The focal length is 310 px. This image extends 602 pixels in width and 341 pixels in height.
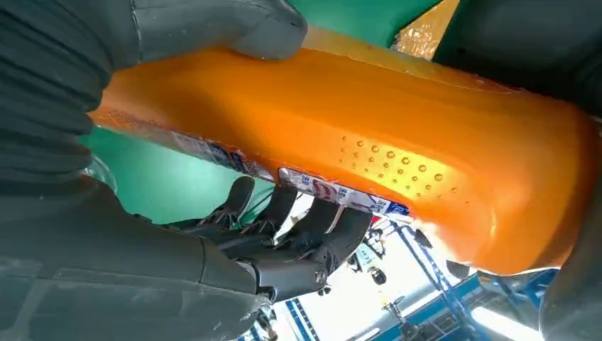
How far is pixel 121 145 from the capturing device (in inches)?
12.28

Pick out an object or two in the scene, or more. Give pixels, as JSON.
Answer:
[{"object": "orange bottle", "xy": [370, 142]}, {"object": "crinkled yellow sheet", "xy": [426, 29]}]
